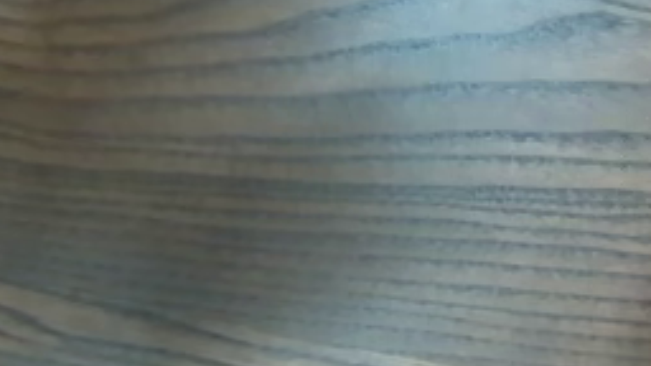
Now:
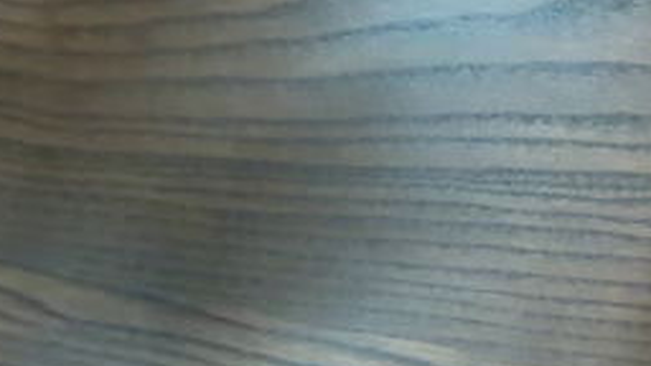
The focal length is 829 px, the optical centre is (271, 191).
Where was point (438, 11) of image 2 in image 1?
[430, 30]
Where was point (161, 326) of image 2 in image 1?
[156, 343]
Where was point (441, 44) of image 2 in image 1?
[432, 63]
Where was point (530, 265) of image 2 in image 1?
[522, 282]
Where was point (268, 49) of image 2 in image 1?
[261, 68]
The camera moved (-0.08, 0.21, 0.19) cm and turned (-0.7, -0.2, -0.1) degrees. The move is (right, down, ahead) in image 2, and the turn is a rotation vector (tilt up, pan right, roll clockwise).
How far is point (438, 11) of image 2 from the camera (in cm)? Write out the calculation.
Same point in image 1: (430, 30)
Lens distortion: small
Corrected for the turn = (430, 30) rotated by (0.7, 0.2, 0.1) degrees = (434, 20)
Shift in y = 20 - 11 = 9 px, too small to triangulate
Depth ~ 24.1 cm
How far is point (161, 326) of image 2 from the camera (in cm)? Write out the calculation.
Same point in image 1: (156, 343)
Lens distortion: small
Corrected for the turn = (156, 343) rotated by (0.7, 0.2, 0.1) degrees = (159, 332)
Shift in y = 332 - 326 = 6 px, too small to triangulate
Depth ~ 26.4 cm
